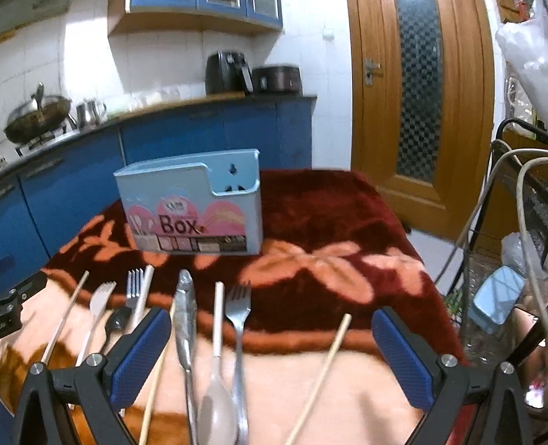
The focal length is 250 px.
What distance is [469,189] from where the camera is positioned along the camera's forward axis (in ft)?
3.50

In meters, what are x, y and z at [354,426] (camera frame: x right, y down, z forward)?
(0.054, 0.132, 0.112)

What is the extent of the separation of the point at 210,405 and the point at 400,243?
0.29 meters

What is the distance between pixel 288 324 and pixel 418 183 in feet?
4.67

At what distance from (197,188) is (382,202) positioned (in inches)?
11.85

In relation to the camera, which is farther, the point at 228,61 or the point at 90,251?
the point at 228,61

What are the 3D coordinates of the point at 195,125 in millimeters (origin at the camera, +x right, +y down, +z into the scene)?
(-314, -393, 892)

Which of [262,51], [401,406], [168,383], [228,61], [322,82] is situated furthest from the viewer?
[262,51]

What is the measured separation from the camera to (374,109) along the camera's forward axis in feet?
4.17

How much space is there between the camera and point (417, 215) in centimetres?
135.0

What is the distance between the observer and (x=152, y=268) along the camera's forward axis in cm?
25.5

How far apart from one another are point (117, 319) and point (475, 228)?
2.144 ft

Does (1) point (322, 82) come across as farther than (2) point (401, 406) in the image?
Yes

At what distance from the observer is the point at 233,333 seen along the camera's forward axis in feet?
0.62

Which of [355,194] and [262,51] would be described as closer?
[355,194]

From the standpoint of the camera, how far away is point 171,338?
0.18m

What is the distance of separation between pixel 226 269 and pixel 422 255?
128.6cm

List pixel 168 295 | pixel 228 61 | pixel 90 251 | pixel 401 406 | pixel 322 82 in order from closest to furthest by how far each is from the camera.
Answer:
pixel 401 406
pixel 168 295
pixel 90 251
pixel 228 61
pixel 322 82

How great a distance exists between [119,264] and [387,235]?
1.213ft

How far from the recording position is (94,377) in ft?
0.16

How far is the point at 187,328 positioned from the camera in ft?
0.61

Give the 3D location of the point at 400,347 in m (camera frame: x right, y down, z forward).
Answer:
(0.048, 0.046, 0.074)

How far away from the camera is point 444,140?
1.08 m
